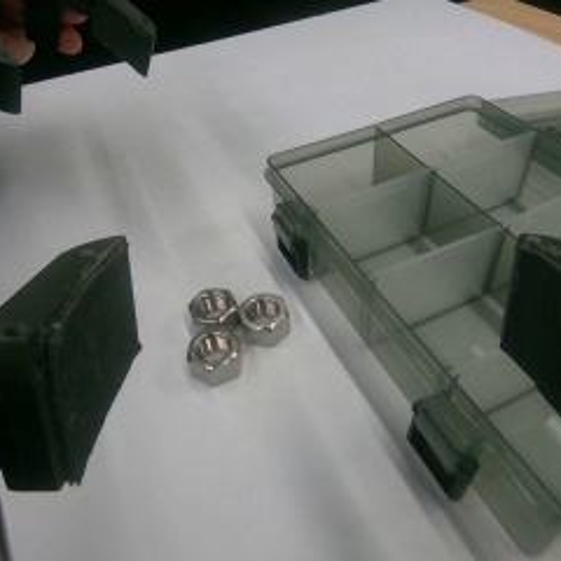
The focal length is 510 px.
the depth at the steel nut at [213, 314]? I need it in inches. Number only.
8.8
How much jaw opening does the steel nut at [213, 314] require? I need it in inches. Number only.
0.8
